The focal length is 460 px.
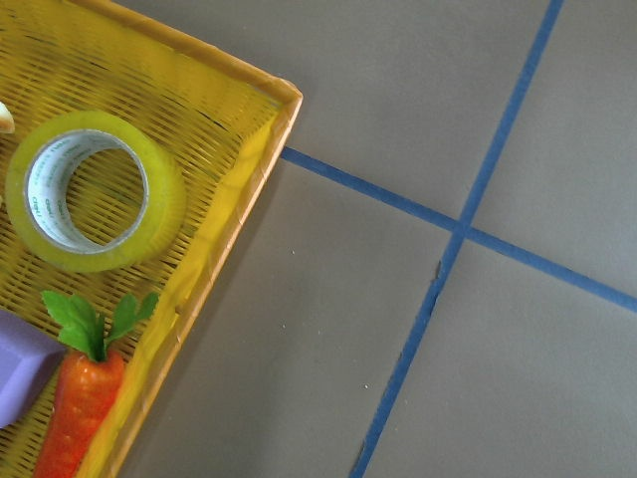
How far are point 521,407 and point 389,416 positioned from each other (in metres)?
0.101

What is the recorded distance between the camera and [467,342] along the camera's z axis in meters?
0.355

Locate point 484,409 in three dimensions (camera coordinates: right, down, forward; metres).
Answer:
(0.126, 0.132, 0.353)

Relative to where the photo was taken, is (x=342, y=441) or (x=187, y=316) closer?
(x=187, y=316)

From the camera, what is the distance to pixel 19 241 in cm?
35.9

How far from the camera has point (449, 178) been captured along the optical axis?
361 mm

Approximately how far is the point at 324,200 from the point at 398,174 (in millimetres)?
61

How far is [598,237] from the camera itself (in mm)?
359

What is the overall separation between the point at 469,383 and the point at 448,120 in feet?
0.673

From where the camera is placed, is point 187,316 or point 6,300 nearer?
point 187,316

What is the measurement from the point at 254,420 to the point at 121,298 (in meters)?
0.135

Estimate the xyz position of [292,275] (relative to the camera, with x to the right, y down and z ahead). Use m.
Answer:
(-0.021, 0.029, 0.357)

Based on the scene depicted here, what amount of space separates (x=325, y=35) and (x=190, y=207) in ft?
0.570

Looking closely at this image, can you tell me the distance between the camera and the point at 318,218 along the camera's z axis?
0.359 metres

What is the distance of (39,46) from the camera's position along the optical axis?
0.361 m

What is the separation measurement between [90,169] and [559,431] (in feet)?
1.360

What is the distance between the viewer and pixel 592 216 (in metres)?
0.360

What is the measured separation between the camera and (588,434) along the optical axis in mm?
352

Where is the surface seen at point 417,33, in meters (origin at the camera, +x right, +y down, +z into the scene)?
(0.078, -0.163, 0.368)

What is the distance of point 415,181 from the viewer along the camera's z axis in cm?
36.1
